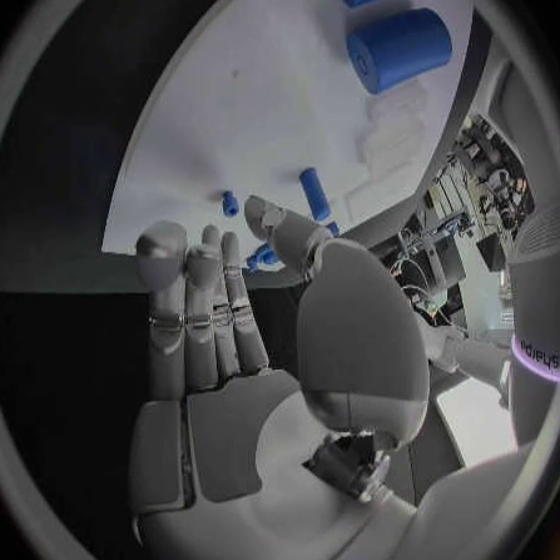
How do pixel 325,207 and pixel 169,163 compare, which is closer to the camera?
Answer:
Pixel 169,163 is closer.
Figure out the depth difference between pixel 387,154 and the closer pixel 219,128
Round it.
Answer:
by 7 cm
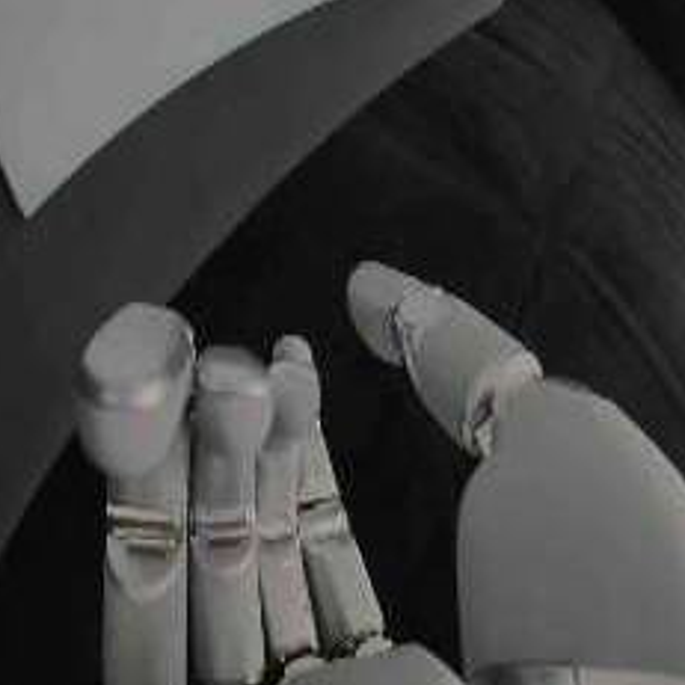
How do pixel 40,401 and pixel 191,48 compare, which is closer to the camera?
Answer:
Pixel 191,48 is closer.
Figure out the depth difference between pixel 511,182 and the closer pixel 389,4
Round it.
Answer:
by 68 cm
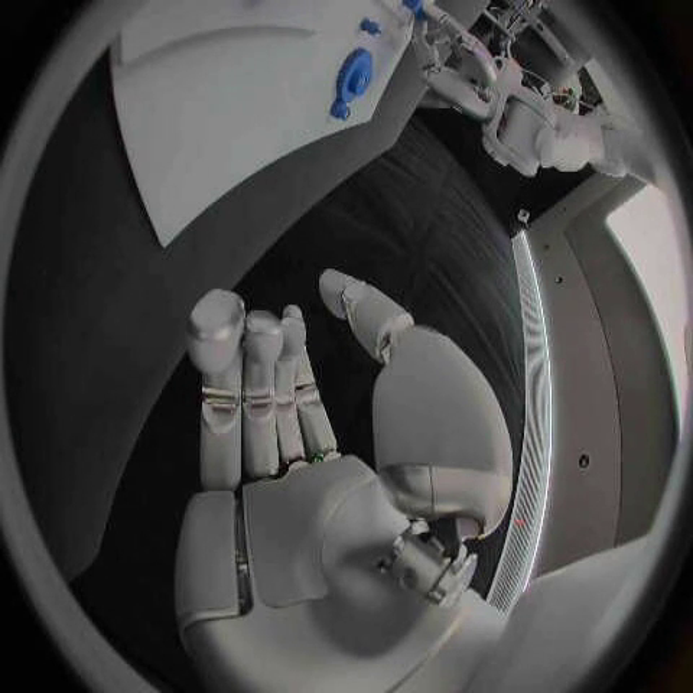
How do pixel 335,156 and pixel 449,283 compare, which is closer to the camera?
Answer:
Pixel 335,156 is closer.
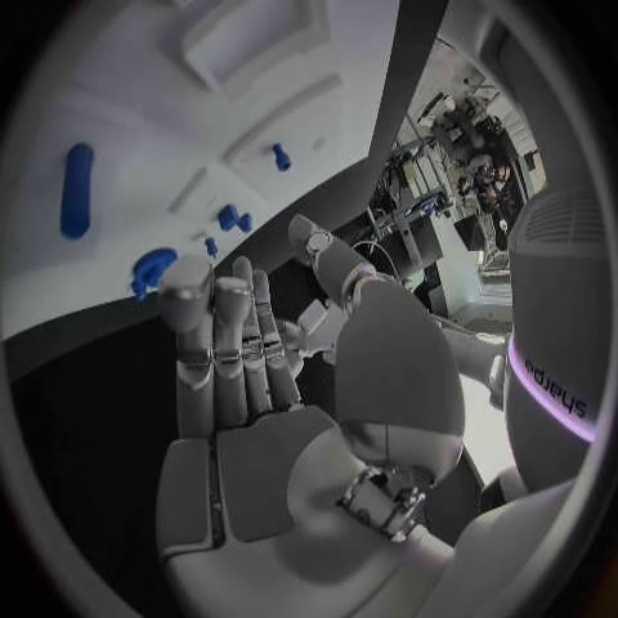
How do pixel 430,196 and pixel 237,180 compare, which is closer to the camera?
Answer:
Pixel 237,180 is closer.
